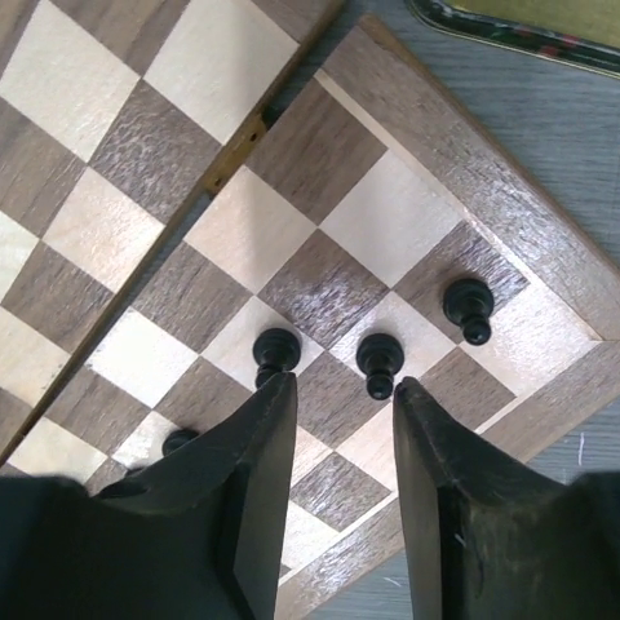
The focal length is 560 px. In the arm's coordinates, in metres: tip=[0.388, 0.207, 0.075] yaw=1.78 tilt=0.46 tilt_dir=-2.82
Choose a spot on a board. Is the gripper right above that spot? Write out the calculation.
Board: at (102, 96)
Where the gripper would land: (348, 328)
Error right in the image ~ -0.067 m
Error up in the image ~ 0.071 m
Image right, in the arm's axes = (cos(yaw), sin(yaw)) = (cos(1.78), sin(1.78)) = (-0.208, 0.978)
Image up, in the arm's axes = (-sin(yaw), cos(yaw)) = (-0.978, -0.208)
Move = error right * image right + error up * image up = -0.067 * (-0.208, 0.978) + 0.071 * (-0.978, -0.208) = (-0.056, -0.080) m
New position = tip + move = (0.388, 0.207) + (-0.056, -0.080) = (0.332, 0.127) m
Distance to move = sqrt((-0.056)**2 + (-0.080)**2) = 0.098 m
Lined up (within 0.02 m)? 0.098 >= 0.02, so no
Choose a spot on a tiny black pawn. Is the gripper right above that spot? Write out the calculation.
Tiny black pawn: at (466, 297)
Where the gripper would land: (348, 328)
Error right in the image ~ 0.036 m
Error up in the image ~ 0.015 m
Image right, in the arm's axes = (cos(yaw), sin(yaw)) = (cos(1.78), sin(1.78)) = (-0.208, 0.978)
Image up, in the arm's axes = (-sin(yaw), cos(yaw)) = (-0.978, -0.208)
Move = error right * image right + error up * image up = 0.036 * (-0.208, 0.978) + 0.015 * (-0.978, -0.208) = (-0.022, 0.032) m
New position = tip + move = (0.388, 0.207) + (-0.022, 0.032) = (0.366, 0.239) m
Distance to move = sqrt((-0.022)**2 + 0.032**2) = 0.039 m
Lined up (within 0.02 m)? 0.039 >= 0.02, so no
